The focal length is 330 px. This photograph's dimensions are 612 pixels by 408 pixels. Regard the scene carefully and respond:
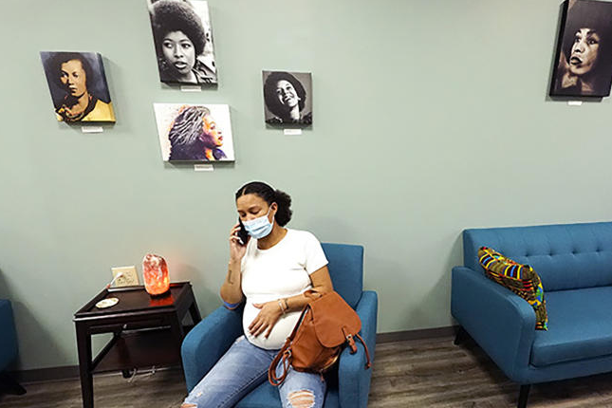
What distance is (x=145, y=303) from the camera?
177cm

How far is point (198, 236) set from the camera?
2.08 m

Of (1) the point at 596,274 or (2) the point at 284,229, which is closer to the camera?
(2) the point at 284,229

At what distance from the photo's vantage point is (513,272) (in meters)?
1.51

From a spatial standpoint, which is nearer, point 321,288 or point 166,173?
point 321,288

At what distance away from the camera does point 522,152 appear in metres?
2.05

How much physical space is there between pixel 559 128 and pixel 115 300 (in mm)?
2838

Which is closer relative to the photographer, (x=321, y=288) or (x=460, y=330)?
(x=321, y=288)

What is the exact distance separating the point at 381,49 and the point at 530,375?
6.27 ft

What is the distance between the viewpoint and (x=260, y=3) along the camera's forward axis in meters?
1.90

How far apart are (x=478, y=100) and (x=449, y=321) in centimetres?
153

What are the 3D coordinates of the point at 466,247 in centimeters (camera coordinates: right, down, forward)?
(109, 30, 205)

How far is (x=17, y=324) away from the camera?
213 centimetres

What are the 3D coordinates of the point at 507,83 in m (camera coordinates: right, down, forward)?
(1.27, -0.74, 1.98)

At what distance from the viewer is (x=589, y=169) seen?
6.74 ft

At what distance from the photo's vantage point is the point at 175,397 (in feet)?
6.26

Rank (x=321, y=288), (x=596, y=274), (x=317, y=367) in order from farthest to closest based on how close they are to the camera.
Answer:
(x=596, y=274)
(x=321, y=288)
(x=317, y=367)

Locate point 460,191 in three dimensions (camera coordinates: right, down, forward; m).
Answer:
(1.05, -0.08, 2.08)

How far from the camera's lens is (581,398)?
4.98 feet

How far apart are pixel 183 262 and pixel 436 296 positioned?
170 cm

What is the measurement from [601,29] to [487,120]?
0.84 m

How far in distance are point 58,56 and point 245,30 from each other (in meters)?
0.90

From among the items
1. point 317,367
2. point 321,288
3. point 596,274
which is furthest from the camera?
point 596,274
